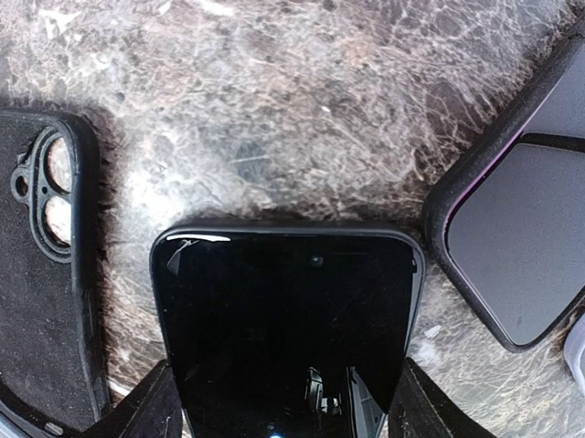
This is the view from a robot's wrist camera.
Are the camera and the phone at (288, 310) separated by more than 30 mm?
yep
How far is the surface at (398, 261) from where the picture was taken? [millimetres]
About 77 mm.
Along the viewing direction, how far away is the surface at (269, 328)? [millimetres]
81 mm or so.
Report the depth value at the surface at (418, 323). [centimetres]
Looks like 9.0 cm.
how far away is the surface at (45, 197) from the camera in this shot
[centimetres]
The surface at (45, 197) sits about 7.7 cm away.
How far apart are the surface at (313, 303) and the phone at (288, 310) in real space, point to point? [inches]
I'd say 0.3 in.
